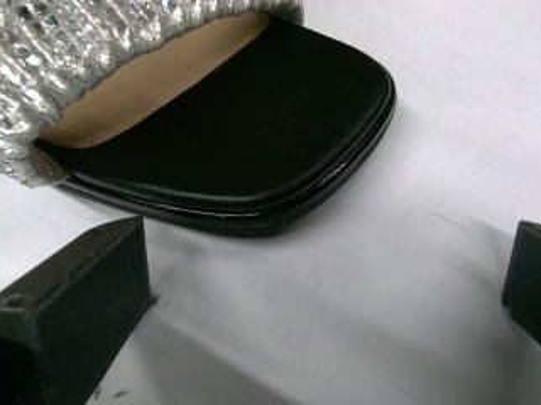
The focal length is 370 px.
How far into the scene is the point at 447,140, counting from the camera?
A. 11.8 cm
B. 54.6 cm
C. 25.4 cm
A. 11.8 cm
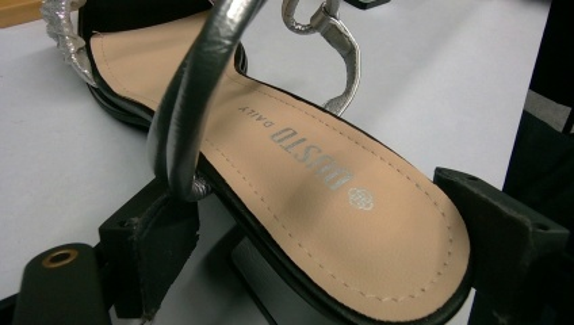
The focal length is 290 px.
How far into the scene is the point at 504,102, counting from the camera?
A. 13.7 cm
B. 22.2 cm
B. 22.2 cm
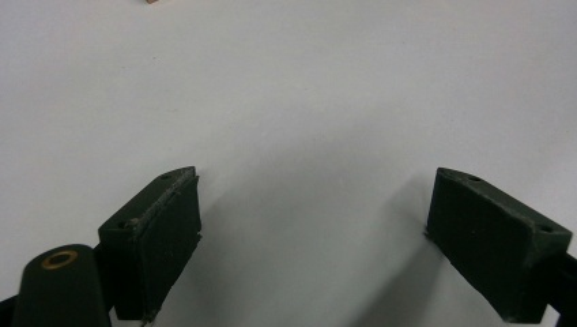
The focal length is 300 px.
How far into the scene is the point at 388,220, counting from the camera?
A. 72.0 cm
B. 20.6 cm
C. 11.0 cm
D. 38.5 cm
C. 11.0 cm
